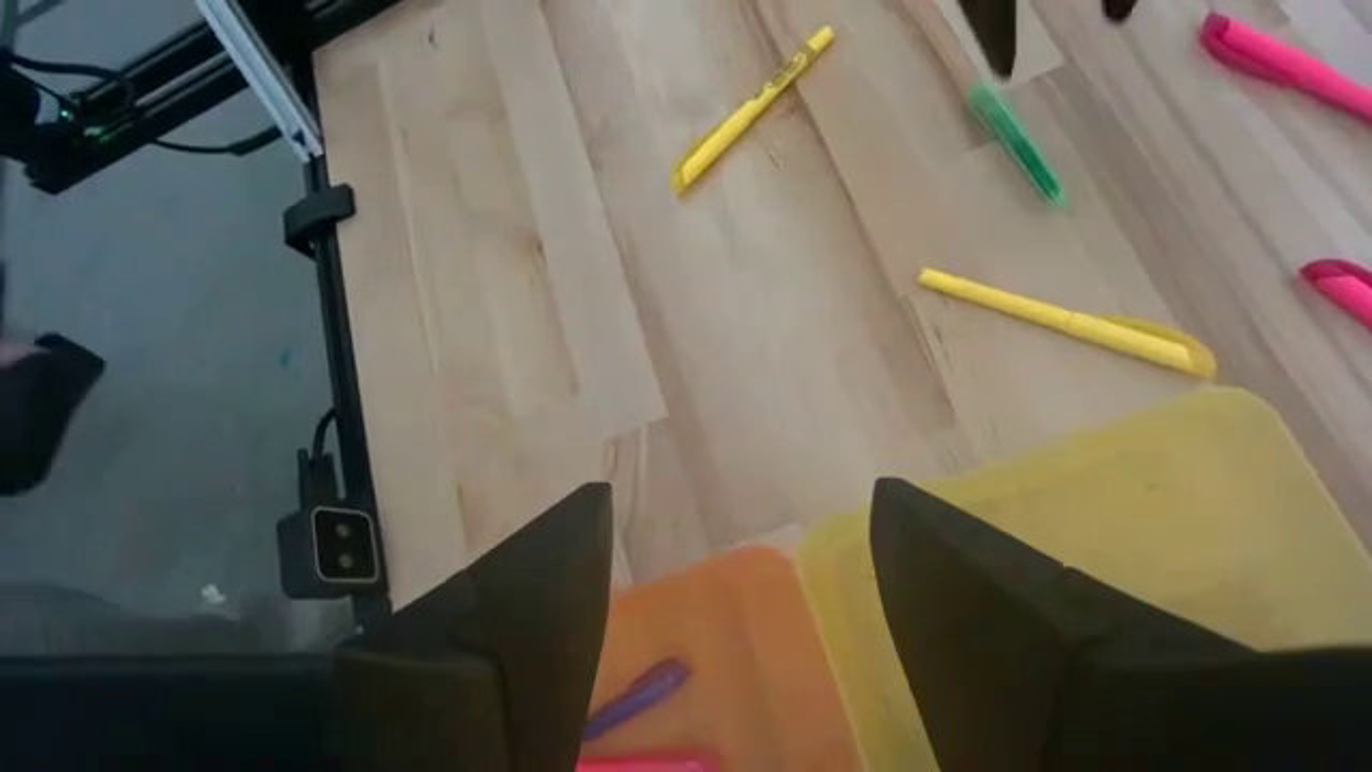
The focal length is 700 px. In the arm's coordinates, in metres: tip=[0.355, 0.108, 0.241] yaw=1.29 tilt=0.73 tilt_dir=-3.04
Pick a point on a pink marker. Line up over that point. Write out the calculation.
Pink marker: at (1235, 43)
Spot straight below the gripper: (866, 578)
Error right in the image ≈ 0.202 m
Error up in the image ≈ 0.258 m
Image right, in the arm's axes = (cos(yaw), sin(yaw)) = (cos(1.29), sin(1.29)) = (0.277, 0.961)
Image up, in the arm's axes = (-sin(yaw), cos(yaw)) = (-0.961, 0.277)
Move = error right × image right + error up × image up = 0.202 × (0.277, 0.961) + 0.258 × (-0.961, 0.277) = (-0.192, 0.266) m
Goal = tip + move = (0.355, 0.108) + (-0.192, 0.266) = (0.163, 0.374) m
Length of the move = √((-0.192)² + 0.266²) = 0.328 m
Lined up already (within 0.02 m)? 0.328 ≥ 0.02, so no
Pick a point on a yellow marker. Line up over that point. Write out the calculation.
Yellow marker: at (1130, 335)
Spot straight below the gripper: (866, 578)
Error right in the image ≈ 0.130 m
Error up in the image ≈ 0.108 m
Image right, in the arm's axes = (cos(yaw), sin(yaw)) = (cos(1.29), sin(1.29)) = (0.277, 0.961)
Image up, in the arm's axes = (-sin(yaw), cos(yaw)) = (-0.961, 0.277)
Move = error right × image right + error up × image up = 0.130 × (0.277, 0.961) + 0.108 × (-0.961, 0.277) = (-0.068, 0.155) m
Goal = tip + move = (0.355, 0.108) + (-0.068, 0.155) = (0.287, 0.263) m
Length of the move = √((-0.068)² + 0.155²) = 0.169 m
Lined up already (within 0.02 m)? 0.169 ≥ 0.02, so no
